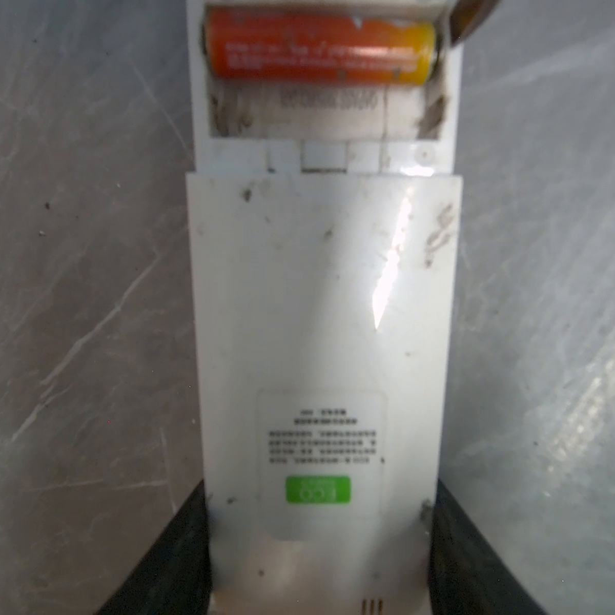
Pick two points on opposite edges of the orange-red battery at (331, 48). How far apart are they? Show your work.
Real size ≈ 4.4 cm
Edges: (204, 42), (437, 54)
Apparent size = sqrt((437 - 204)^2 + (54 - 42)^2) = 233 px
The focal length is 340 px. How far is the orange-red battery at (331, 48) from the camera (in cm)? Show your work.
Distance from the camera = focal length * real size / apparent size = 340 * 4.4 / 233 = 6.4 cm
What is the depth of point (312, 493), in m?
0.079
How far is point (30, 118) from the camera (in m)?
0.117
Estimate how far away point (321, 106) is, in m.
0.072
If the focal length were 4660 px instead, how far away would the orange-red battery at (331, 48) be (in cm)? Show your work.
Distance from the camera = focal length * real size / apparent size = 4660 * 4.4 / 233 = 88.0 cm
